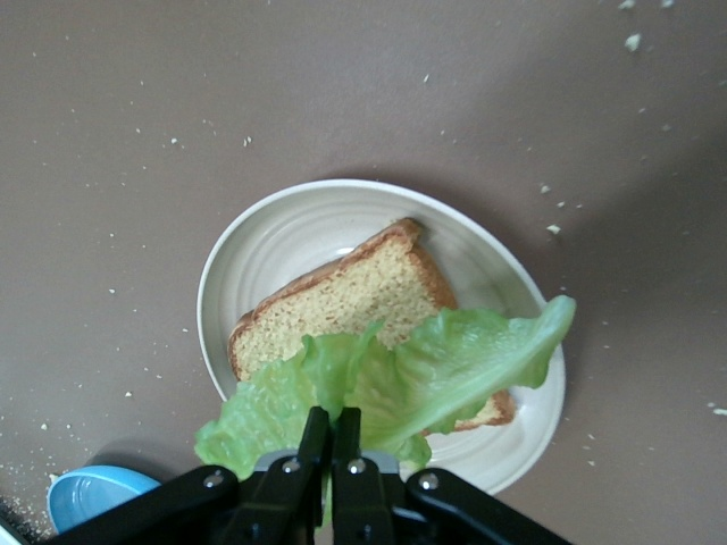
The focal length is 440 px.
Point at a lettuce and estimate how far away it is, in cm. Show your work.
Pixel: (429, 383)
Edges: (197, 433), (548, 365)
Span in the image = √((548 - 197)² + (433 - 365)²) = 358 px
Real span ≈ 13.1 cm
Depth = focal length × real span / span in the image = 440 × 13.1 / 358 = 16.1 cm
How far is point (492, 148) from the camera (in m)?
0.195
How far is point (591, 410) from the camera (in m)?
0.228
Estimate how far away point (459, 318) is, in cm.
15.7
